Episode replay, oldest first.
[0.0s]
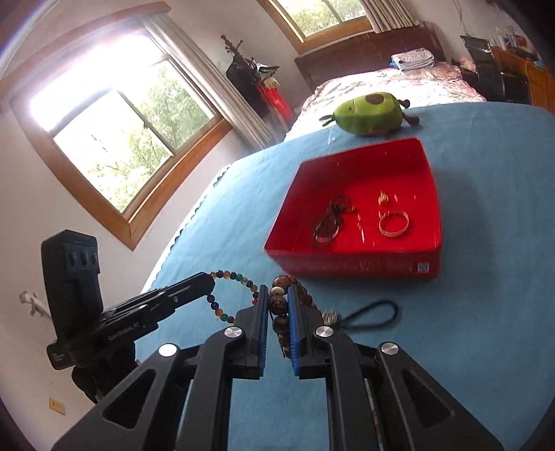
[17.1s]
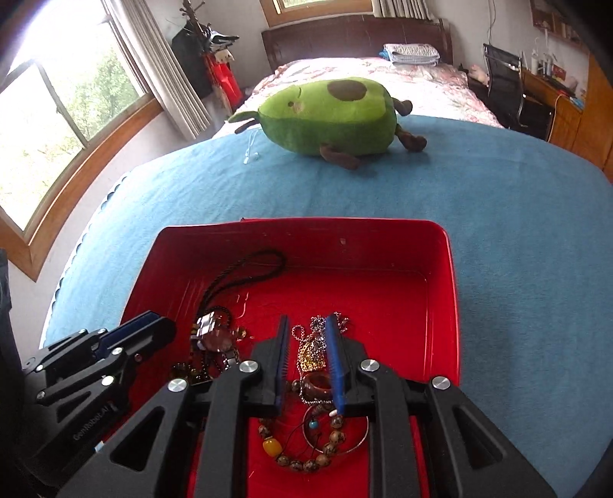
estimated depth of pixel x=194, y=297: 0.8 feet
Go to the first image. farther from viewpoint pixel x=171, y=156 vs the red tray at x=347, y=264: pixel x=171, y=156
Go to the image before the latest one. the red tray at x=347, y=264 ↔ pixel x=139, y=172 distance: 5.4 feet
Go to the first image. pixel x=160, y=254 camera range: 4.4 feet
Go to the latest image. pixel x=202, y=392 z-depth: 0.2 feet
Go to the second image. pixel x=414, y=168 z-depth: 0.8 feet
